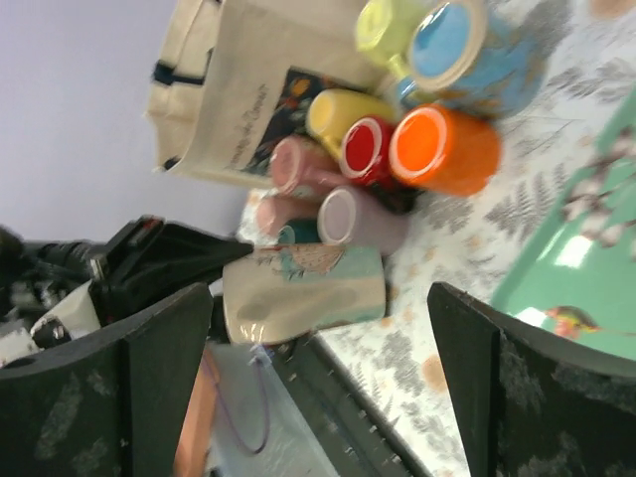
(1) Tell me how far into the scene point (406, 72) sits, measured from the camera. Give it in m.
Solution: 0.439 m.
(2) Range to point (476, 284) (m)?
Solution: 0.429 m.
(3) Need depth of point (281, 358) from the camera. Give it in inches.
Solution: 29.0 in.
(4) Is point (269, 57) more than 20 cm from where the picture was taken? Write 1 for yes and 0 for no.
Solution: 1
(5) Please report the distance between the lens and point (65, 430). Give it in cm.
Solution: 6.7 cm.
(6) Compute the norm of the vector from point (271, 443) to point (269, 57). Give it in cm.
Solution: 67.4 cm.
